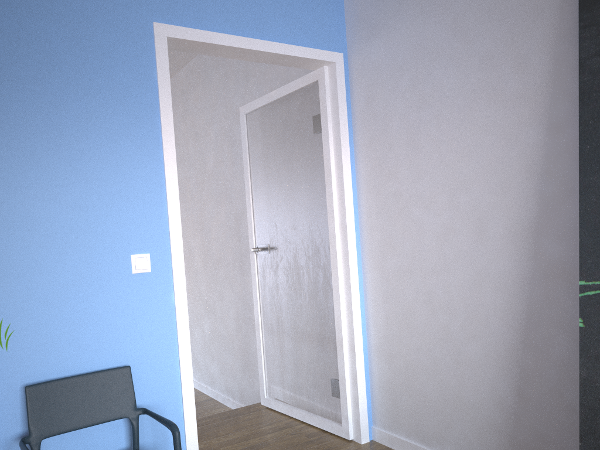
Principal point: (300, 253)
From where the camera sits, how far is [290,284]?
3246 mm

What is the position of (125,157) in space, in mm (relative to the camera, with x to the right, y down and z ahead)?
(-736, -406, 2190)

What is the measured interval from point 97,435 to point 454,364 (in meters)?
1.57

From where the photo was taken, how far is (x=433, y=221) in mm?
2400

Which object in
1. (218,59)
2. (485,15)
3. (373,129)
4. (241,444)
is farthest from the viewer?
(218,59)

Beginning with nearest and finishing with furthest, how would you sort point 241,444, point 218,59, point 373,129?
1. point 373,129
2. point 241,444
3. point 218,59

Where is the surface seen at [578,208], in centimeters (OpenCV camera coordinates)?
(98, -16, 183)

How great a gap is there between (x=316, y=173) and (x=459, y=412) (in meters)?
1.47

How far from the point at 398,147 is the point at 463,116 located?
0.41 meters

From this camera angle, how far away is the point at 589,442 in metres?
1.66

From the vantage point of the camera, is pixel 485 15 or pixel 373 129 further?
pixel 373 129

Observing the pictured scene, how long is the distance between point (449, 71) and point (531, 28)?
1.30 ft

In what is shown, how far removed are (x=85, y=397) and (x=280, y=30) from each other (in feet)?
6.34

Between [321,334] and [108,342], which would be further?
[321,334]

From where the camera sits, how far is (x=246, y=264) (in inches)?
160

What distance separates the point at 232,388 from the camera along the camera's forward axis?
448 cm

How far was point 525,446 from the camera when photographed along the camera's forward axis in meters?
2.08

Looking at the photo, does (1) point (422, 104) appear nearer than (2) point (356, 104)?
Yes

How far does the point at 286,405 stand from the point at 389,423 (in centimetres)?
84

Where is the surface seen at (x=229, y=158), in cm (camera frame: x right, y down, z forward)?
(-56, -76, 417)

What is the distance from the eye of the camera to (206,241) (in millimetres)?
4716

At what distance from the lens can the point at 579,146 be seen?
1713 millimetres

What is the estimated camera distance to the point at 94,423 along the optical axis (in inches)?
79.9
